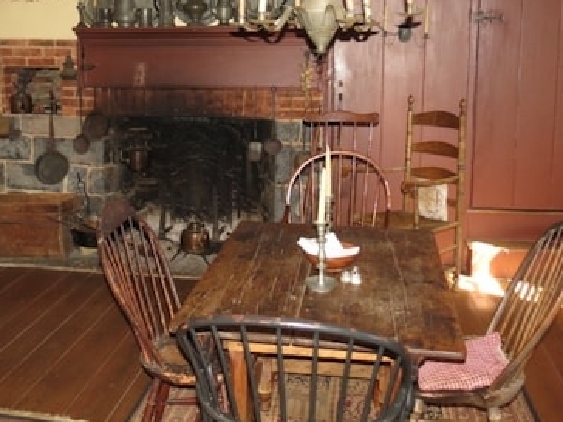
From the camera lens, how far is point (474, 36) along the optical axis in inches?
187

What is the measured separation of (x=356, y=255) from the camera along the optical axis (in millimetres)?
2714

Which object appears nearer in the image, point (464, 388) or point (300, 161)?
point (464, 388)

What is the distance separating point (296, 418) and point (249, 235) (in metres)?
0.79

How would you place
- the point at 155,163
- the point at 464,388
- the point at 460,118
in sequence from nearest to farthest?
the point at 464,388, the point at 460,118, the point at 155,163

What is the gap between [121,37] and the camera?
192 inches

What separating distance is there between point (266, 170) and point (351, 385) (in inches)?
78.4

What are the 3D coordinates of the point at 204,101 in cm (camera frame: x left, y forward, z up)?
(54, 497, 78)

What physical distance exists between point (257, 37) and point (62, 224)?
1.88 metres

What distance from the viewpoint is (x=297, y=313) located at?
2305 millimetres

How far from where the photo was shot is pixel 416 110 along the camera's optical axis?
4908 mm

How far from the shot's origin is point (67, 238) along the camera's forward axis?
498cm

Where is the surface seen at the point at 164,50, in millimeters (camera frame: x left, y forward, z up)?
(822, 4912, 1131)

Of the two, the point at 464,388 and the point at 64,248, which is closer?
the point at 464,388

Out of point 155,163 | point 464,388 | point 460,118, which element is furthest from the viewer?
point 155,163

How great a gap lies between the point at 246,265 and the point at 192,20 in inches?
101

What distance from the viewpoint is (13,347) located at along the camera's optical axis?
3.69m

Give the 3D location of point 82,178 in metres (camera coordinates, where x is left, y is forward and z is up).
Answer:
(1.46, 5.16, 0.24)

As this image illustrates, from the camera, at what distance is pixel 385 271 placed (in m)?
2.71

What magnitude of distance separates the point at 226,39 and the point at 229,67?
0.65 ft

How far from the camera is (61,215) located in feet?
16.1

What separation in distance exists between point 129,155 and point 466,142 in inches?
92.4

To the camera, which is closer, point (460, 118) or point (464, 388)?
point (464, 388)
